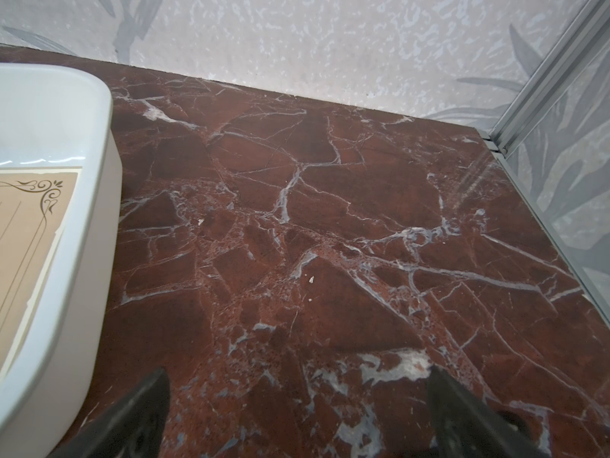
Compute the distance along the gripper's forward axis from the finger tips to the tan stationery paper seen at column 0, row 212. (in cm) 10.9
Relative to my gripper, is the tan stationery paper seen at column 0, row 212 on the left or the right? left
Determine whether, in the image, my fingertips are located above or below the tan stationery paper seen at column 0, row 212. below
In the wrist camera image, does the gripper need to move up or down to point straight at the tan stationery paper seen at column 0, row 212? up
